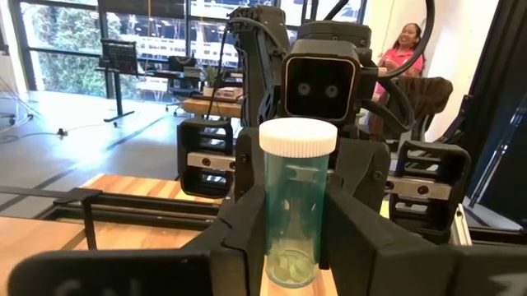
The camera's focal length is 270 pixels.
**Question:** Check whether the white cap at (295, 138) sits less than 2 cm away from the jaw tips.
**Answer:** No

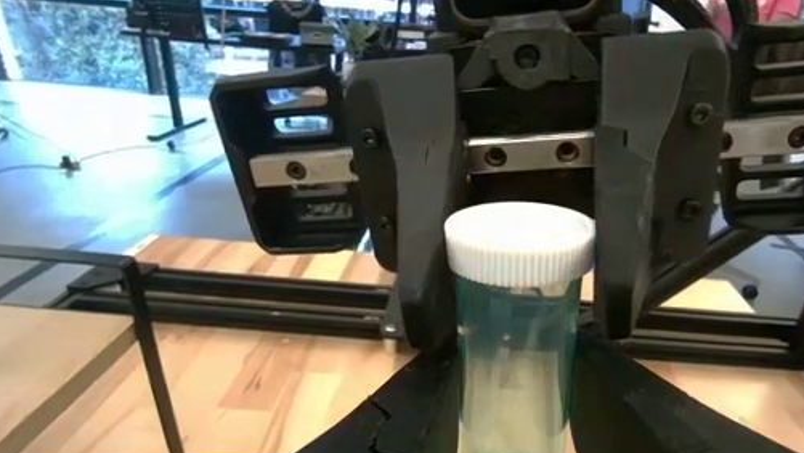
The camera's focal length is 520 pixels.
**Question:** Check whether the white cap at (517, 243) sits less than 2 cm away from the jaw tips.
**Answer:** No

